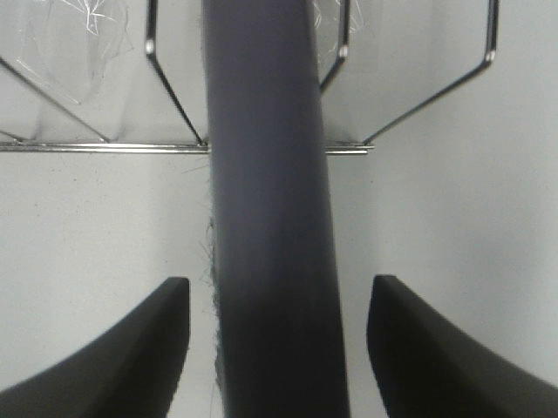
Q: I need the actual distance from the surface at (541, 30) to the surface at (542, 65), not the on-screen one. Report lengths in mm. Roughly is fine.
A: 17
Q: depth from camera for the surface at (541, 30)
Report lengths in mm. Roughly is fine.
A: 214
Q: Find the depth of the surface at (324, 97). Report lengths in mm. Roughly is fine.
A: 205
Q: How much distance separates the camera from the surface at (7, 347)? Report lengths in mm. Roughly is fine.
A: 195
Q: How far does the camera sit from the surface at (445, 326)? Report lengths in mm. Roughly is fine.
A: 90
Q: Quick one: depth of the surface at (7, 111)? Report lengths in mm. Roughly is fine.
A: 196
Q: does the camera sit more than 440 mm from the surface at (86, 63)
Return a boolean.
A: false
Q: Looking at this photo, what's the depth of the surface at (542, 65)? Report lengths in mm. Roughly is fine.
A: 214
